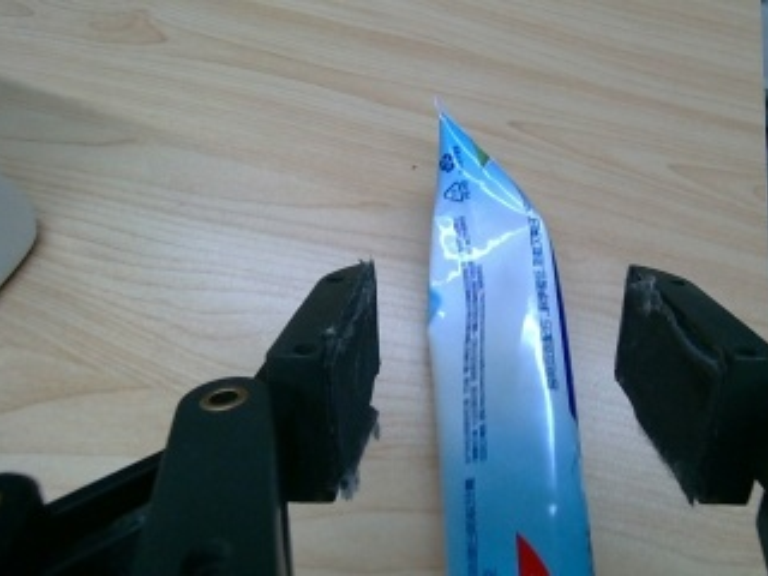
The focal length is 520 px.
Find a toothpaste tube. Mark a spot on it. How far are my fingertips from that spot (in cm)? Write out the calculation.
Where the fingertips would meet: pixel (498, 318), depth ≈ 11.2 cm
Toothpaste tube: pixel (517, 522), depth ≈ 13.4 cm
Forward = object depth - fingertip depth = 13.4 - 11.2 = 2.2 cm
Right of the fingertips ≈ 0.7 cm
Down from the fingertips ≈ 5.4 cm
Distance = √(forward² + right² + down²) = √(2.2² + 0.7² + 5.4²) = 5.9 cm
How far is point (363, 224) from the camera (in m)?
0.212
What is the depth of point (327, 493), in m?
0.077
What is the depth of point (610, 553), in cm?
16.4
